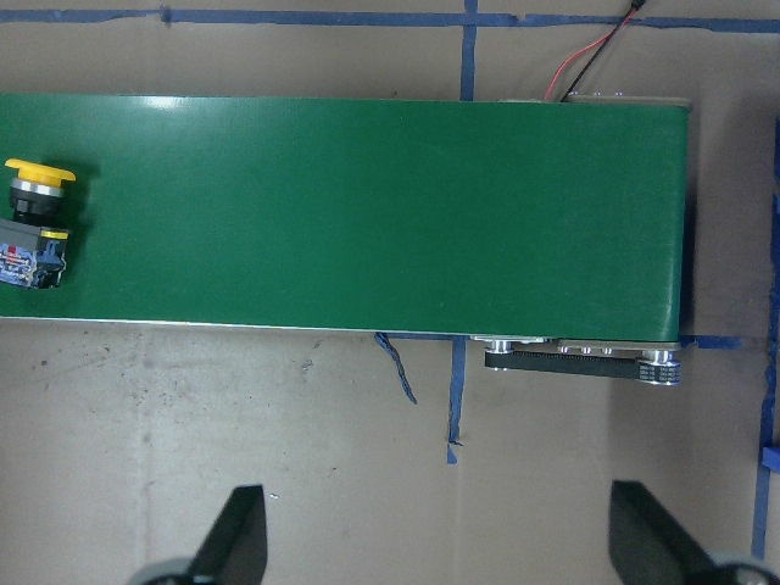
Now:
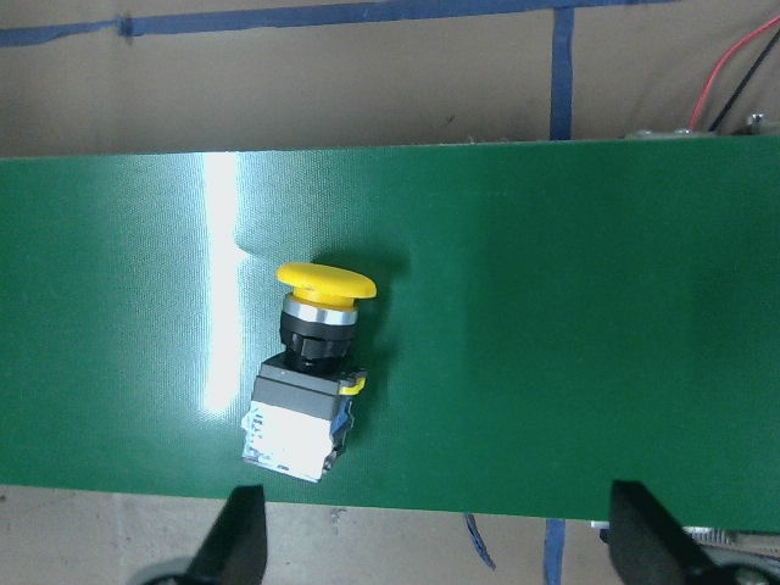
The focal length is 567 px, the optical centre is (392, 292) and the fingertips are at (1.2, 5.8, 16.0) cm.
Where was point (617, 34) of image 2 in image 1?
[503, 45]
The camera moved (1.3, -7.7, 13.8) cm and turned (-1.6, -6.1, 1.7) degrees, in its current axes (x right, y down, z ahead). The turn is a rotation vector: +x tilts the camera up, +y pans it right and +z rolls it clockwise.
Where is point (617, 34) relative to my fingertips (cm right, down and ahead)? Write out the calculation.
Match in image 1: (503, 45)
Lens distortion: small
Without the rotation = (503, 45) rotated by (1.6, 6.1, -1.7) degrees = (561, 15)
Shift in x = 561 - 617 = -56 px
Pixels from centre = 561 - 392 = 169 px
Depth = (focal length · move right - pixels from centre · move ahead) / shift = (567 · 1.3 - 169 · 13.8) / (-56) = (737.1 - 2332.2) / (-56) = -1595.1 / (-56) = 28.5 cm
Right of the camera = (x - centre x) · depth / focal length = (617 - 392) · 28.5 / 567 = 11.3 cm
Down from the camera = (y - centre y) · depth / focal length = (34 - 292) · 28.5 / 567 = -13.0 cm
From the fingertips = (right, down, depth) - fingertips = (11.3, -13.0, 28.5) - (1.2, 5.8, 16.0) = (10.1, -18.8, 12.5) cm
Between the fingers? no
